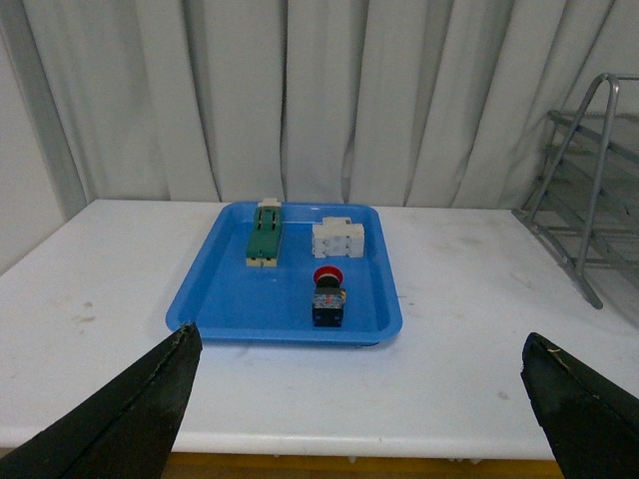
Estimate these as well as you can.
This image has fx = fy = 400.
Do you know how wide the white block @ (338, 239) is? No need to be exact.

Around 3 inches

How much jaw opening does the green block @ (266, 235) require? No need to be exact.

Around 2 inches

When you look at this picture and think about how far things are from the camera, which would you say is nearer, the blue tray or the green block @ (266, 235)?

The blue tray

